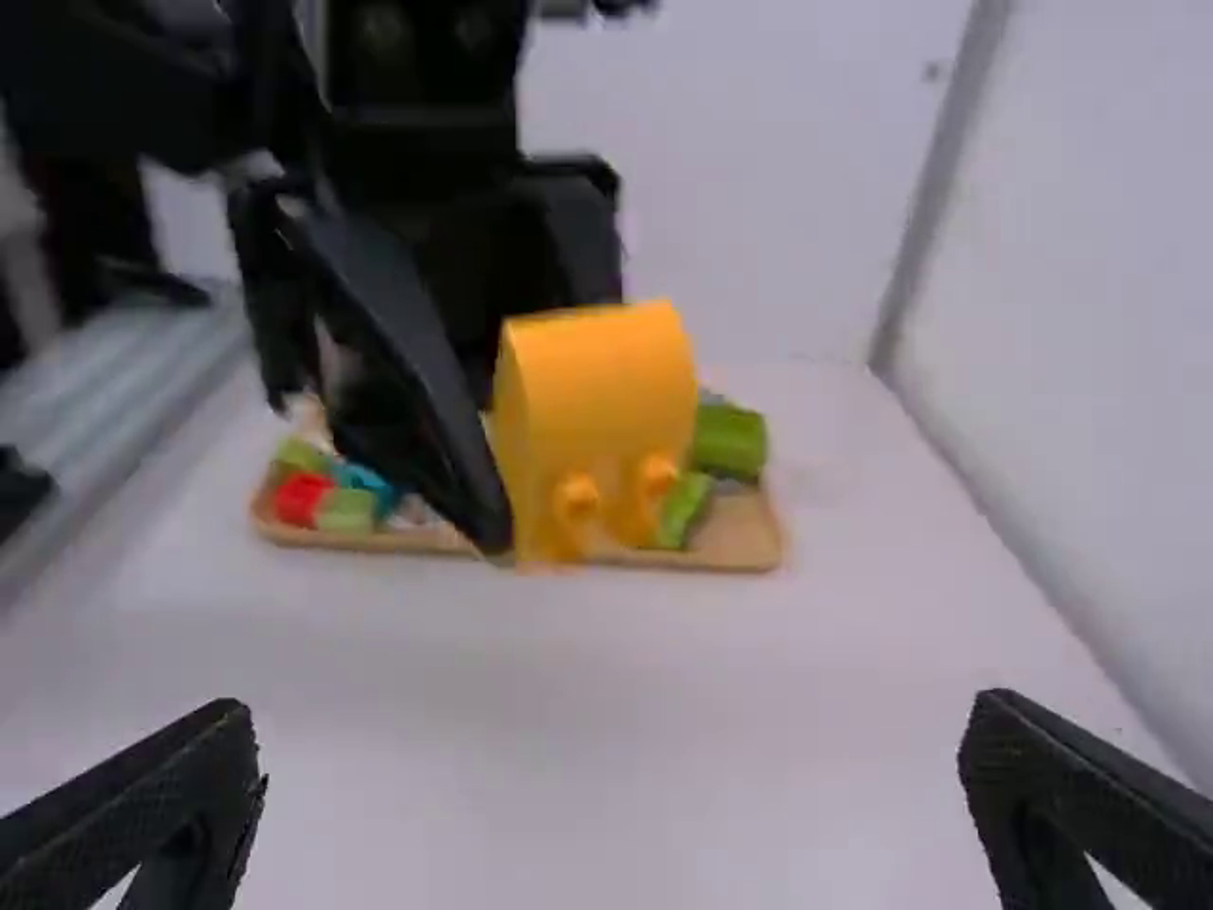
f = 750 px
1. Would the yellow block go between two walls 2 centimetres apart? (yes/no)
No
